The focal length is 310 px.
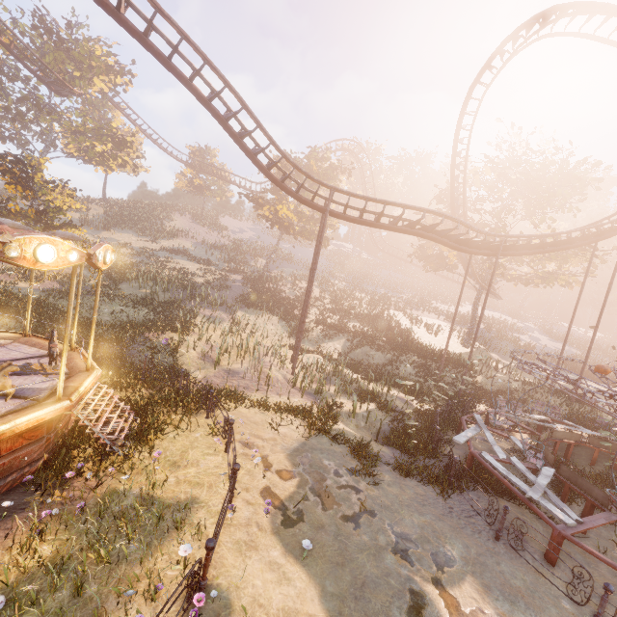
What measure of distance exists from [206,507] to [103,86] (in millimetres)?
43997

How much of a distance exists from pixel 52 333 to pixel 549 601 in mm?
14037

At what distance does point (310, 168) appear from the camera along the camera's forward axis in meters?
33.0

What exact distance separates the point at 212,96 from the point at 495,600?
17.4 m

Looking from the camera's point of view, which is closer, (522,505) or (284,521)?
(284,521)

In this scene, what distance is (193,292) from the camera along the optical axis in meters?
25.9

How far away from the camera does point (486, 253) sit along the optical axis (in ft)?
60.1

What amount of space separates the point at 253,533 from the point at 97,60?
4055 cm

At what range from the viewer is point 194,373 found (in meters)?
13.9

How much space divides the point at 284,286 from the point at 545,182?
1037 inches

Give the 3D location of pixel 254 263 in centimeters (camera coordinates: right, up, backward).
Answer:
(-718, 602, -4141)

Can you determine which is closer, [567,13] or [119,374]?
[119,374]

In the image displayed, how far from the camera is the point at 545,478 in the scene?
9367 mm

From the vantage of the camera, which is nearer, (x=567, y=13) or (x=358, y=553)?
(x=358, y=553)

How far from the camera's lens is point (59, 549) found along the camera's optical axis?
5.59m

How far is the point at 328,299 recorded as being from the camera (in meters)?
36.6

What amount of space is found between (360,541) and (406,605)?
140 centimetres

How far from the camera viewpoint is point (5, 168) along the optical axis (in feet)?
59.1

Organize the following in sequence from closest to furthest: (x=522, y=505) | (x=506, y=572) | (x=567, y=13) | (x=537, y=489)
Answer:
(x=506, y=572) → (x=537, y=489) → (x=522, y=505) → (x=567, y=13)

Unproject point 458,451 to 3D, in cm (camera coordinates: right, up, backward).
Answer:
(584, -557, -1201)

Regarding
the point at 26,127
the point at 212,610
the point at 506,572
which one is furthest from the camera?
the point at 26,127

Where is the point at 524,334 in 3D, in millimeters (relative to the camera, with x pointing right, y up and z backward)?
(30693, -3623, -43750)

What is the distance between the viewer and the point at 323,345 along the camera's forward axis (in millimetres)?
23781
